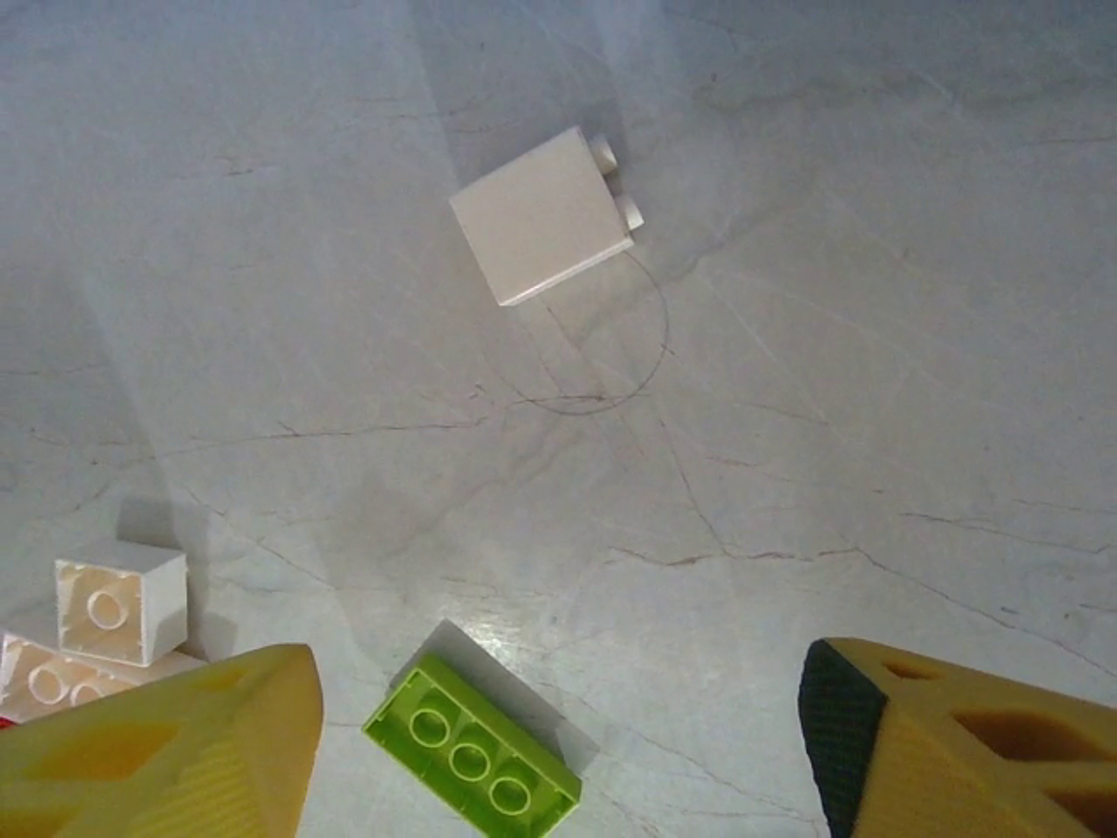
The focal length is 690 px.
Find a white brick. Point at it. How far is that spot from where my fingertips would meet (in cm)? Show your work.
Where the fingertips would meet: at (561, 680), depth ≈ 9.3 cm
White brick: at (540, 215), depth ≈ 17.4 cm
Ahead = object depth − fingertip depth = 17.4 − 9.3 = 8.1 cm
Right of the fingertips ≈ -0.4 cm
Down from the fingertips ≈ -8.7 cm
Distance = √(ahead² + right² + down²) = √(8.1² + (-0.4)² + (-8.7)²) = 11.9 cm
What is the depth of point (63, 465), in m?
0.232
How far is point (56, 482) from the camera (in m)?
0.234
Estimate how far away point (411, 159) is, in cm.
19.4
